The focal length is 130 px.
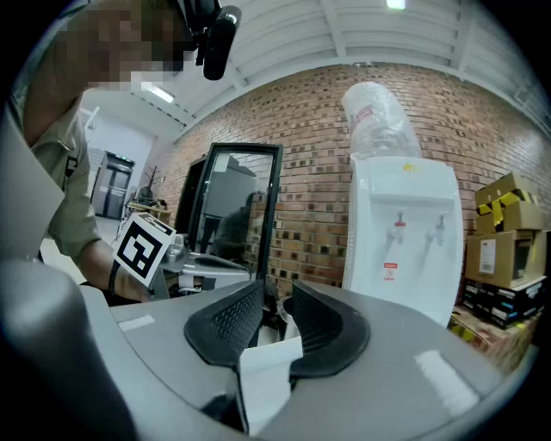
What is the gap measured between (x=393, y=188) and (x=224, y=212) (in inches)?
23.87

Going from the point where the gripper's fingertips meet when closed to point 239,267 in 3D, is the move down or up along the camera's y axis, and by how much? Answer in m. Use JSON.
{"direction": "down", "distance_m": 0.031}

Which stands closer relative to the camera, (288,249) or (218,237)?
(218,237)

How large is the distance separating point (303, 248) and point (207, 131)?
208.6cm

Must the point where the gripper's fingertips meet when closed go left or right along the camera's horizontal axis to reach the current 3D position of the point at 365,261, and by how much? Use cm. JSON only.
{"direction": "right", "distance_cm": 20.5}

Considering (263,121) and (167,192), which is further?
(167,192)

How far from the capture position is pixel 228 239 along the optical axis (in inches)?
21.93

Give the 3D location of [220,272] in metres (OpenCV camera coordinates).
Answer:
(-0.078, 0.077, 0.165)

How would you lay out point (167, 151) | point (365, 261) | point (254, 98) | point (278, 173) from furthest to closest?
1. point (167, 151)
2. point (254, 98)
3. point (278, 173)
4. point (365, 261)

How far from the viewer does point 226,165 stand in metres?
0.59

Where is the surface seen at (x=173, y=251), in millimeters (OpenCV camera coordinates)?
(-143, 48, 150)

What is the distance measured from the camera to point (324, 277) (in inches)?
25.47

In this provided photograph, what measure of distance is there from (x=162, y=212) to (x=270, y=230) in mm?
2175

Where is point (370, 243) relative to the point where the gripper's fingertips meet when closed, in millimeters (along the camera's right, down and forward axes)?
(223, 6, 151)

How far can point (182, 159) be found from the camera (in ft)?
6.05

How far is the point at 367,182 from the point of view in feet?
0.89

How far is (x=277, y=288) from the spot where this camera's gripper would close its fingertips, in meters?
0.75

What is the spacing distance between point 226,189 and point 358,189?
526 mm

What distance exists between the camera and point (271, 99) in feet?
3.63

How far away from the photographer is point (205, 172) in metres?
0.56

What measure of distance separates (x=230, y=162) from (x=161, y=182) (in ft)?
9.78

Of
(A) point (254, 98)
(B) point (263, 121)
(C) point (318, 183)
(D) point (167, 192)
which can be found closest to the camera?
(C) point (318, 183)

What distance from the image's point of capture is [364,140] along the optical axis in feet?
1.13

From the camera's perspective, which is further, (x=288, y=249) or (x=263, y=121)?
(x=263, y=121)

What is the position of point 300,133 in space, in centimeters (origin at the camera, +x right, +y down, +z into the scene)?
(17.6, -62.8, 86.8)

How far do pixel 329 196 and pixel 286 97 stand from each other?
1131 millimetres

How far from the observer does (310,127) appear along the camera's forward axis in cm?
83.9
